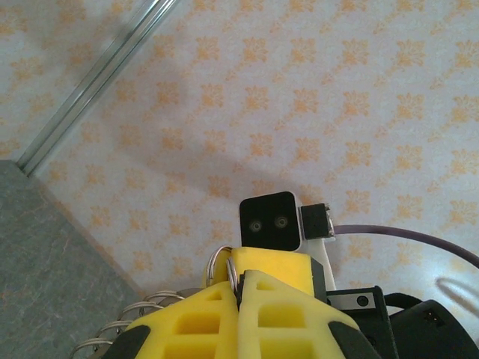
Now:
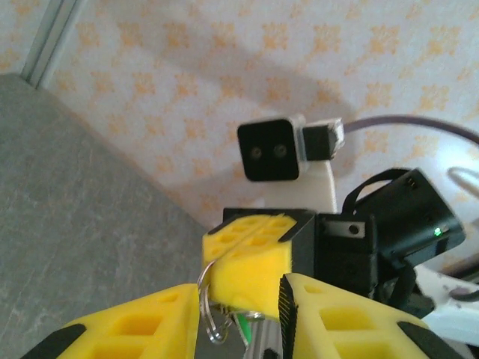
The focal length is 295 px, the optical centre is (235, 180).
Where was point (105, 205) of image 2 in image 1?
[69, 301]
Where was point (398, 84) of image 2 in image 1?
[375, 193]
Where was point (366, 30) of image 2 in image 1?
[342, 144]
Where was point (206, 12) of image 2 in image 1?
[201, 121]
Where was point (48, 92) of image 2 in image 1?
[38, 180]
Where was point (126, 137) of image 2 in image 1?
[107, 230]
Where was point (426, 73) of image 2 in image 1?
[400, 184]
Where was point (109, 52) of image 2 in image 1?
[107, 148]
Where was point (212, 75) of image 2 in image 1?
[202, 174]
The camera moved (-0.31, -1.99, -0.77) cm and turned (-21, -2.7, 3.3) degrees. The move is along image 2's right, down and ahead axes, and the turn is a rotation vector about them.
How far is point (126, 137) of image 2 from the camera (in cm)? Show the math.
Match in image 1: (107, 230)
Lens distortion: small
With the camera's turn undone = (107, 230) rotated by (21, 2.7, -3.3) degrees = (123, 128)
Parallax in y = 128 − 137 = -9 px, too small to triangulate
Depth ≈ 69.2 cm
